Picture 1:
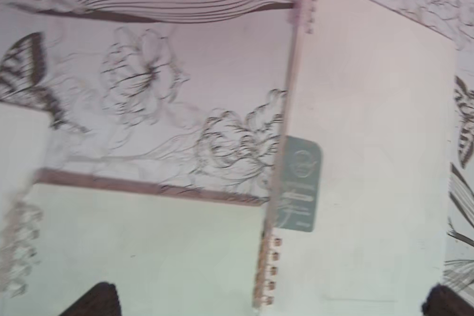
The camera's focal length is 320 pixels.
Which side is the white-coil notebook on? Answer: right
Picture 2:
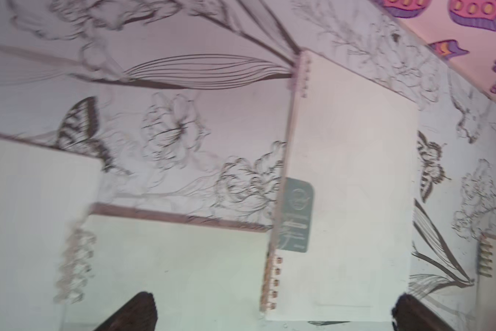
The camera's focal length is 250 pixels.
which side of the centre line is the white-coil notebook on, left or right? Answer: right
